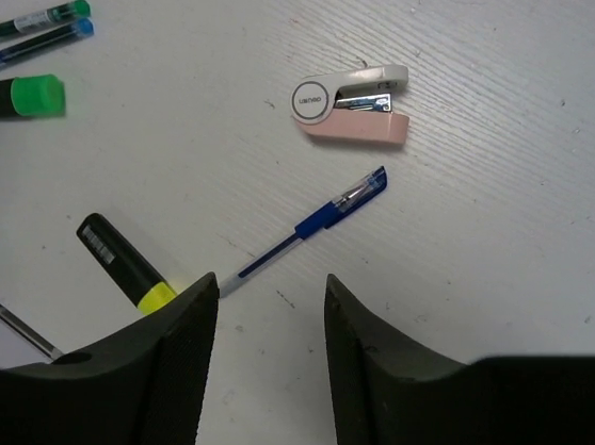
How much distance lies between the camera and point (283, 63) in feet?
0.86

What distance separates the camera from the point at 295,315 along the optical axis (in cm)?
27.2

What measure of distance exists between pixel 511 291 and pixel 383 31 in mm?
167

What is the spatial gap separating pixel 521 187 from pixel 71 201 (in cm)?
30.4

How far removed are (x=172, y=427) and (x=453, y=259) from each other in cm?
20.0

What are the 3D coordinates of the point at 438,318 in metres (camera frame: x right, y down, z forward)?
(0.085, 0.058, 0.250)

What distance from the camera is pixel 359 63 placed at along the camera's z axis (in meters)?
0.25

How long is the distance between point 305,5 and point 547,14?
13.3 cm

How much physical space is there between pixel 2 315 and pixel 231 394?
0.682ft

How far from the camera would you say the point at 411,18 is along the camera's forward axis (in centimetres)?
24.2

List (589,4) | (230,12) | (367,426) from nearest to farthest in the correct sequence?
(367,426), (589,4), (230,12)

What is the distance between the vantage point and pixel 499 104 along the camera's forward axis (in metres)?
0.23

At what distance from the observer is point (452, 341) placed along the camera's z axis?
0.817 feet

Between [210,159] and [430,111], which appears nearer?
[430,111]

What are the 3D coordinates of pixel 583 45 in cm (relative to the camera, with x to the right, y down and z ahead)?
(14.9, -9.2, 22.2)

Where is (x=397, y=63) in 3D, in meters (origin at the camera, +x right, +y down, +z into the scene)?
(0.058, -0.092, 0.245)

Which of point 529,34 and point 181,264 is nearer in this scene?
point 529,34

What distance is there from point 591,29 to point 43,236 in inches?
14.98

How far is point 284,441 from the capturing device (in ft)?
0.93

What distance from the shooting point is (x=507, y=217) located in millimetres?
237

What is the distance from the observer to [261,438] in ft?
0.94

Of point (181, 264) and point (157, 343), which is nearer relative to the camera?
point (157, 343)

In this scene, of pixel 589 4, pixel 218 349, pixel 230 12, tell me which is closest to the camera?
pixel 589 4
